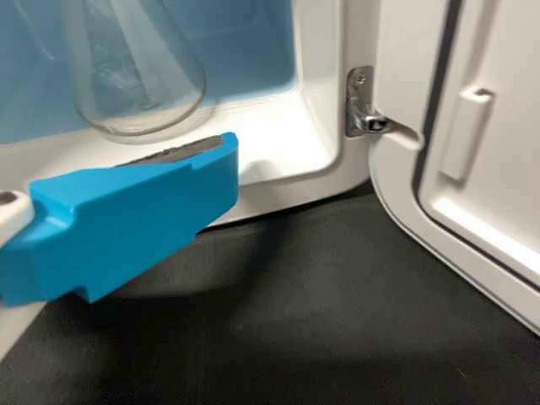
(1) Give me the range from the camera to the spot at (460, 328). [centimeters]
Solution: 15.4 cm
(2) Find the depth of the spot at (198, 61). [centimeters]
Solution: 29.0 cm
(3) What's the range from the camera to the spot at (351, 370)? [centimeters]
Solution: 14.8 cm
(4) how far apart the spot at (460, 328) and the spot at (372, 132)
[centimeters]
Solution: 9.0 cm
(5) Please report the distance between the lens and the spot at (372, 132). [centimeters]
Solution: 16.4 cm
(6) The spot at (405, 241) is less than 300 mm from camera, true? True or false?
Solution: True
